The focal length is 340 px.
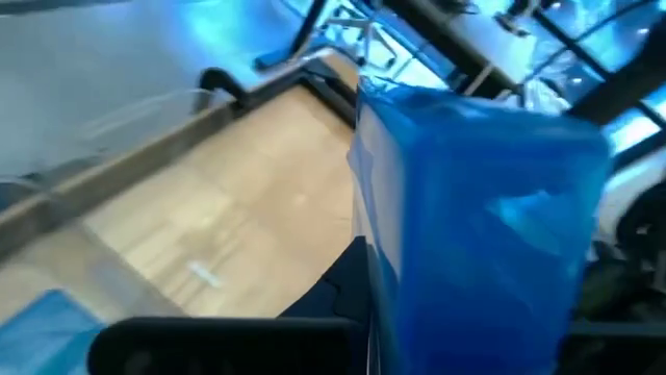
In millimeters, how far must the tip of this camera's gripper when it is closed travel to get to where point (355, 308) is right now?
49

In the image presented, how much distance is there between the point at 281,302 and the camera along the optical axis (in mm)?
371

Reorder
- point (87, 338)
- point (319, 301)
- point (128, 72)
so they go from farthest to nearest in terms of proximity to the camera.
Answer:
1. point (128, 72)
2. point (87, 338)
3. point (319, 301)

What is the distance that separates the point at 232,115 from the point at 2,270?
0.300 metres

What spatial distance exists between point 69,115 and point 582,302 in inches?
23.01

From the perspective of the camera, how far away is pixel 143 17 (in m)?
0.515

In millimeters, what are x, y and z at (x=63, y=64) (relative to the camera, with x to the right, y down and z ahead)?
(-331, -154, 405)

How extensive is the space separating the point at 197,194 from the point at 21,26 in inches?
11.84

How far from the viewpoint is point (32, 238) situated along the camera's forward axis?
0.947 feet

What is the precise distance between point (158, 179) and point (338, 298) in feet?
1.226

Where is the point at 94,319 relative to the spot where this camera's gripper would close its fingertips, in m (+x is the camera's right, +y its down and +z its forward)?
(-0.212, 0.088, 0.168)

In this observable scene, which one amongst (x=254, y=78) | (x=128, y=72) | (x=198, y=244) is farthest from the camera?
(x=254, y=78)

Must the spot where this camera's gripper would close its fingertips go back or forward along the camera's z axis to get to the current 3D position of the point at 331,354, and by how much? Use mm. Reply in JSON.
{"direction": "back", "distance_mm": 75}

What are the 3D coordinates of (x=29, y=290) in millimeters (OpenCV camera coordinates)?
(-249, 80, 272)

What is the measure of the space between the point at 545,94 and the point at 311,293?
1.232 meters

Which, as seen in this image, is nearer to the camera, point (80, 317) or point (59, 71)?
point (80, 317)

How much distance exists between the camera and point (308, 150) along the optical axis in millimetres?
527

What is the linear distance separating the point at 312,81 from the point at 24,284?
1.584 ft

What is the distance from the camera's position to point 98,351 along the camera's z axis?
0.117 ft

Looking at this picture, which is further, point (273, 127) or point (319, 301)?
point (273, 127)

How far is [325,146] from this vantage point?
1.809ft

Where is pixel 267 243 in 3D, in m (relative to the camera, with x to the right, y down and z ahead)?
(-0.081, 0.062, 0.403)

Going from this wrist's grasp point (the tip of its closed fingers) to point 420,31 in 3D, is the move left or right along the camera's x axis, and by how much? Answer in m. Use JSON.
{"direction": "right", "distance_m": 0.191}

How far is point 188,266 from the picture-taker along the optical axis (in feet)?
1.127

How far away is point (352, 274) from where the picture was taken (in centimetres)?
7.6

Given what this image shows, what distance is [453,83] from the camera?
2.705 ft

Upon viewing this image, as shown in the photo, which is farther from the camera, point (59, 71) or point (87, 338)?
point (59, 71)
